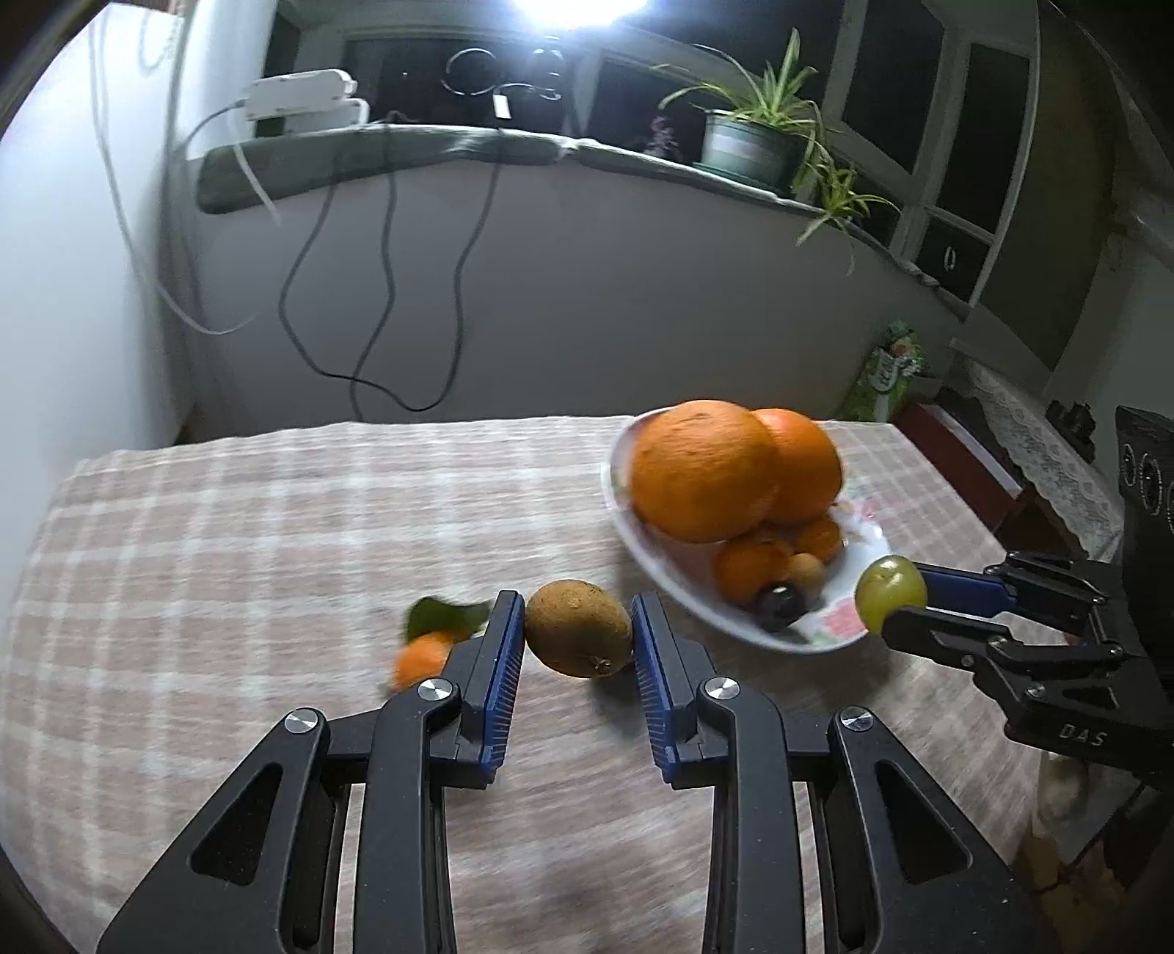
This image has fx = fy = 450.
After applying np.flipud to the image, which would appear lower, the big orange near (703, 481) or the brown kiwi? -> The big orange.
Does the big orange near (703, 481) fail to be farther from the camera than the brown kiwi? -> No.
